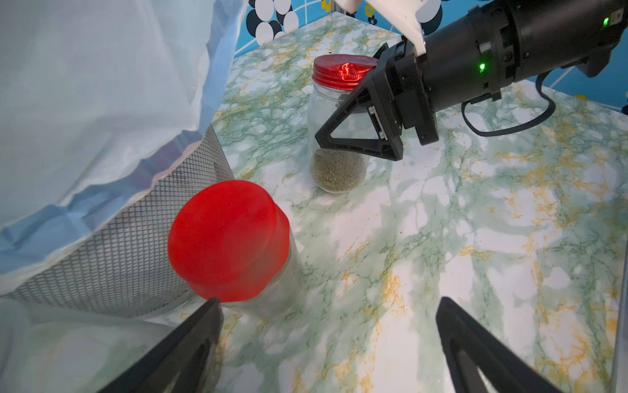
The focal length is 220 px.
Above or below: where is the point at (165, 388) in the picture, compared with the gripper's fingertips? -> The point at (165, 388) appears below the gripper's fingertips in the picture.
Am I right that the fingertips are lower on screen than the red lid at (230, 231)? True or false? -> True.
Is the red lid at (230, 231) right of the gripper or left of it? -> To grasp the red lid at (230, 231), the jaws have to slide left.
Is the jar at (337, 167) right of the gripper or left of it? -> To grasp the jar at (337, 167), the jaws have to slide right.
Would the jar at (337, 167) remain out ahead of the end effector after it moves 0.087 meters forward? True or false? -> true
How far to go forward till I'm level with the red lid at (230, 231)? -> The fingertips would draw even with the red lid at (230, 231) after a forward move of 1.8 inches.
